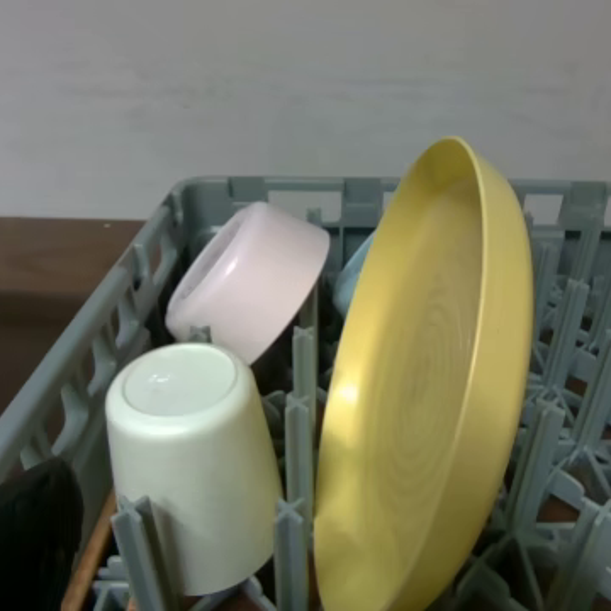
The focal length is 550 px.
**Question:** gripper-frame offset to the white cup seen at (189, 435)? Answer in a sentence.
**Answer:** In gripper coordinates, the offset from the fingertips to the white cup seen at (189, 435) is 54 mm left, 51 mm down and 84 mm forward.

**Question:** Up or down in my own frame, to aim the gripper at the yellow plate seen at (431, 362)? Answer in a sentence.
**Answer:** To aim directly at the yellow plate seen at (431, 362), the end effector must shift, in its own frame, down.

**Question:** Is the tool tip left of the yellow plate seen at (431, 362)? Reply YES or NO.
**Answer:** YES

